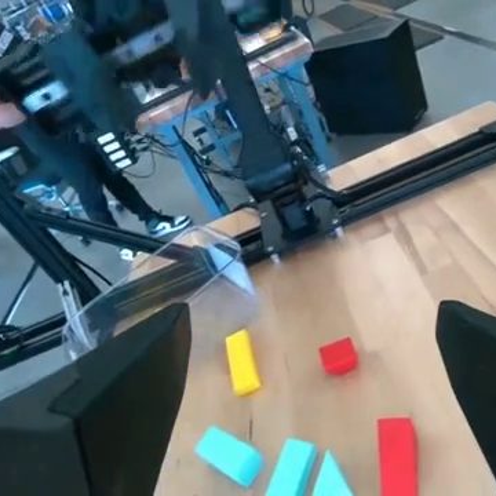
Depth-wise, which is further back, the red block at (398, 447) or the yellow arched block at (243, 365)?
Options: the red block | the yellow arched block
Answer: the yellow arched block
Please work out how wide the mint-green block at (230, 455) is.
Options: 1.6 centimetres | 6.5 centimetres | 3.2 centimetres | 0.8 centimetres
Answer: 3.2 centimetres
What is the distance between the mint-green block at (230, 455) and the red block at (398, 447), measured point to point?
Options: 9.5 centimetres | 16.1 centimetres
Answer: 16.1 centimetres
